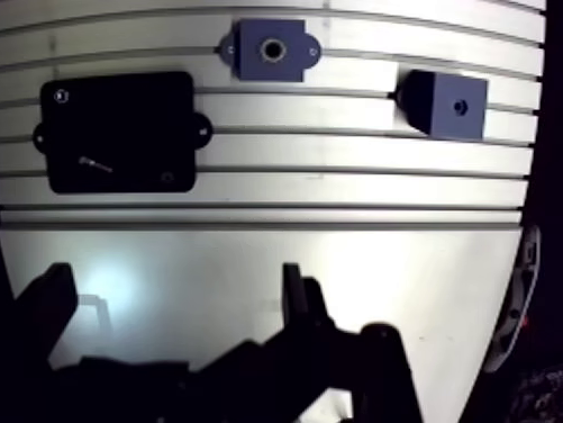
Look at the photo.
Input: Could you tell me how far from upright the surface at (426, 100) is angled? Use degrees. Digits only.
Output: 9
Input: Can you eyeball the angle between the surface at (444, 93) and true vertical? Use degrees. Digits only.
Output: 88
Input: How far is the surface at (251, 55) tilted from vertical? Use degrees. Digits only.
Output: 88
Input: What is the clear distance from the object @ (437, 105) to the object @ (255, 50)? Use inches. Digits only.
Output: 4
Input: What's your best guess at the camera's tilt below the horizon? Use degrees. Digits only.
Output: 71
